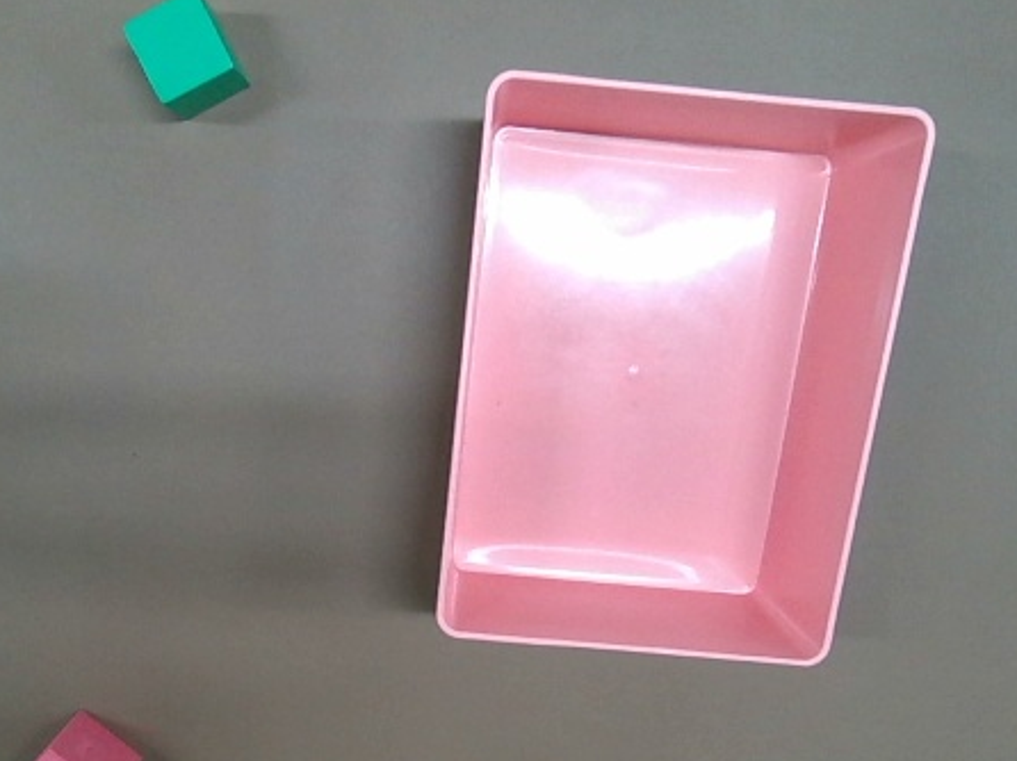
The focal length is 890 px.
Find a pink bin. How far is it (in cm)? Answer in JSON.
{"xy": [694, 251], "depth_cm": 57.8}
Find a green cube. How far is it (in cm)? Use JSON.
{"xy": [185, 58], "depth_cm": 50.7}
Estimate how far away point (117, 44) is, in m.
0.551
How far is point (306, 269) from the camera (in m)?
0.583
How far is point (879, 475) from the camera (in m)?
0.610
